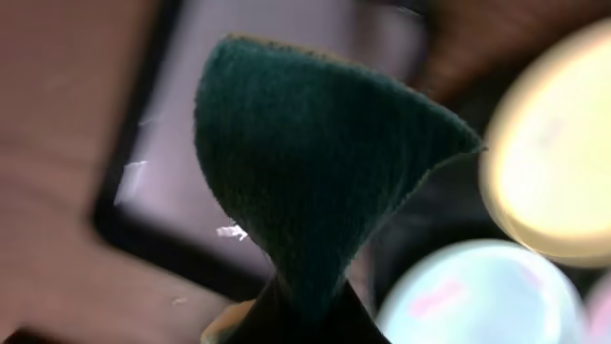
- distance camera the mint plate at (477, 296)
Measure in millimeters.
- About 275 millimeters.
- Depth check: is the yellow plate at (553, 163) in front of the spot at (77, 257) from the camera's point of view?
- Yes.
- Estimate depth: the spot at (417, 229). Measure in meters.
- About 0.27 meters.
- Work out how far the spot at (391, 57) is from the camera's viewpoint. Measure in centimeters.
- About 24 centimeters.
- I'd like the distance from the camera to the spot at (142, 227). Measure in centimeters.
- About 28 centimeters.
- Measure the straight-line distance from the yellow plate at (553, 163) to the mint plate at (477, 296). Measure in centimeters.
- About 13 centimeters.
